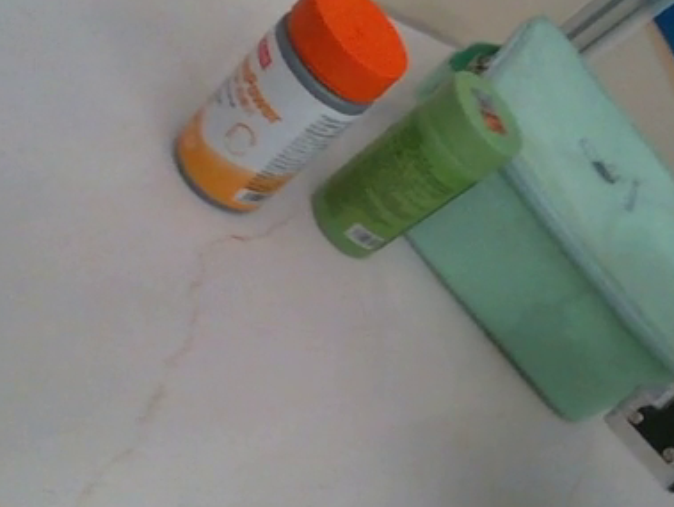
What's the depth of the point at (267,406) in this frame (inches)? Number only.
12
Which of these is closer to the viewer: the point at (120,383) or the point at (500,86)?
point at (120,383)
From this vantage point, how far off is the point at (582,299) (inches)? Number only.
16
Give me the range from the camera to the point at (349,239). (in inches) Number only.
15
